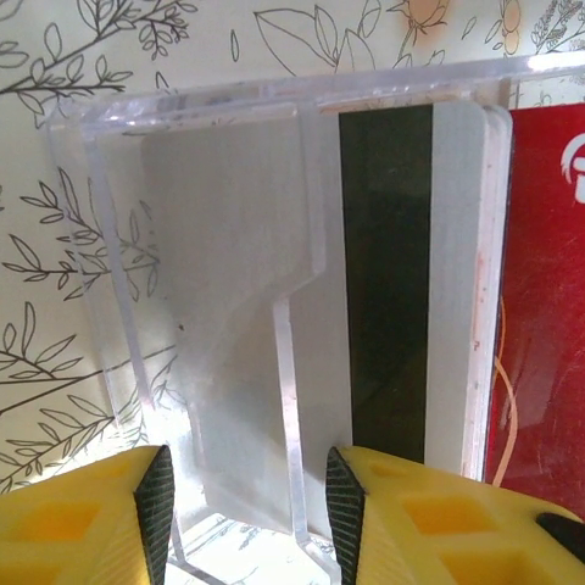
jaw alignment to the red card at (562, 346) (mm; positive means left and up) = -58, +24
the red card at (562, 346) depth along approach from the fingertips (mm) = 6
